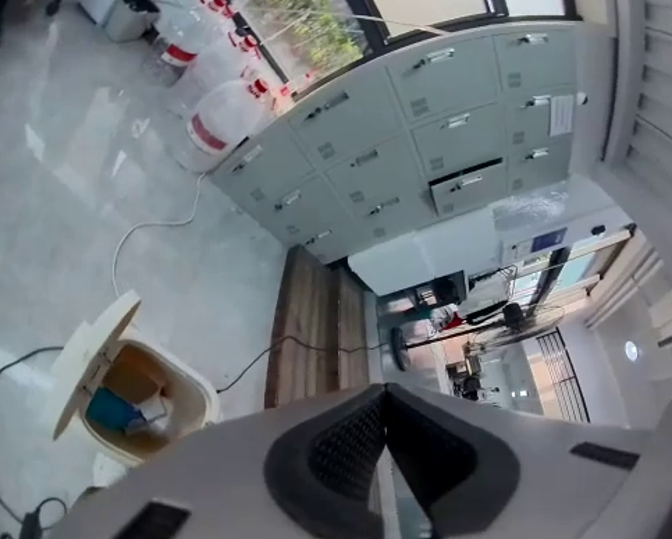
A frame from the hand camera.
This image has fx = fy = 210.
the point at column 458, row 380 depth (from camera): 4.530 m
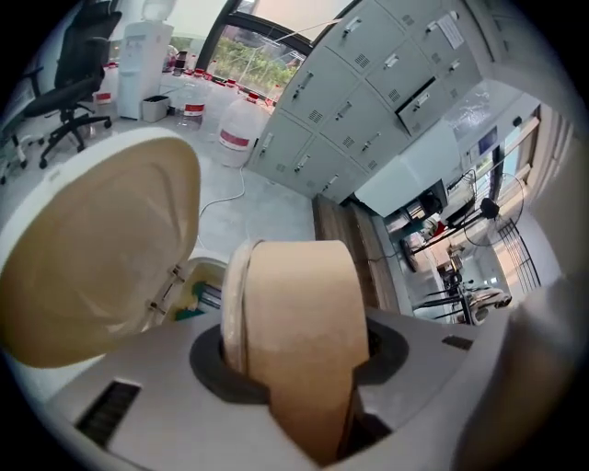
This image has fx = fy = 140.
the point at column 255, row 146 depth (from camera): 0.894 m
